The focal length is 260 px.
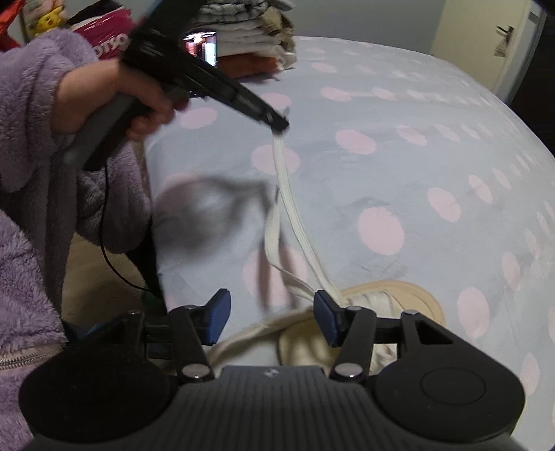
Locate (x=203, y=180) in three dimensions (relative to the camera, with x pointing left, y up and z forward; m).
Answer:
(0.100, 0.076, 0.352)

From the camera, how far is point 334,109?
476mm

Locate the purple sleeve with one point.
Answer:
(42, 104)

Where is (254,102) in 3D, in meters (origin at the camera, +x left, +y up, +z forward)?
(0.018, 0.115, 0.205)

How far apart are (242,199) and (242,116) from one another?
0.204 metres

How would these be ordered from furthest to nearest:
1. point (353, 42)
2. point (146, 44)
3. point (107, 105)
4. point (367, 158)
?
point (353, 42), point (367, 158), point (107, 105), point (146, 44)

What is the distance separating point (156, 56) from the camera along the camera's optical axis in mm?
134

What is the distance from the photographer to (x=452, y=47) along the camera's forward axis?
1550 mm

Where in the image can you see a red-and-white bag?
(111, 38)

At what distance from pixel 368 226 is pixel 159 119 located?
0.897ft

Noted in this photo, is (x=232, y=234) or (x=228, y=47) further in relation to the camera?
(x=228, y=47)

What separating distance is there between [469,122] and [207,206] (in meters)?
0.798

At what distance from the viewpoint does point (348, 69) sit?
2.056 feet

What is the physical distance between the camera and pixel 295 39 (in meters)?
0.777

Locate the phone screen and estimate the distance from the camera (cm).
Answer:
(201, 47), 43.3 cm

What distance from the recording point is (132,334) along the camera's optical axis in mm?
69

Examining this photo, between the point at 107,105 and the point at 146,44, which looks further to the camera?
the point at 107,105

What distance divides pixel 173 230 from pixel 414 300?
0.286 metres

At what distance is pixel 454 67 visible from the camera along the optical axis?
1.061 meters

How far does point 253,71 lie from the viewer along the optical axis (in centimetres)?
51.6
